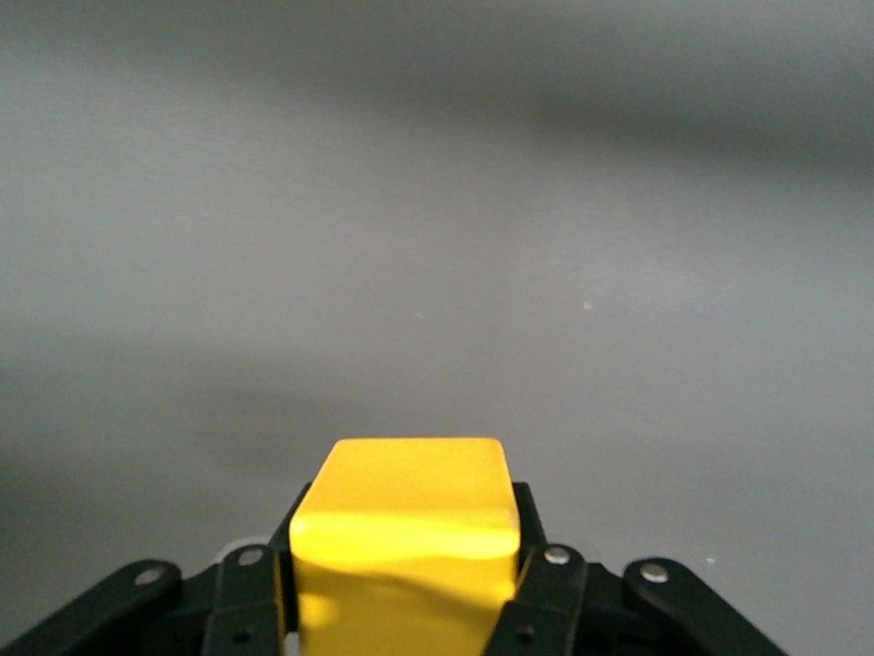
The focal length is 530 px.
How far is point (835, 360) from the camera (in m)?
0.41
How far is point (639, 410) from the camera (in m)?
0.41
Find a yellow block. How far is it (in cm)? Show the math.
Location: (404, 526)
Edges: (291, 546), (518, 546)
Size in the image = 518 - 291 = 227 px
Physical size ≈ 5.1 cm
Distance from the camera = focal length × physical size / size in the image = 530 × 5.1 / 227 = 11.9 cm
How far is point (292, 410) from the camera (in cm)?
41.8
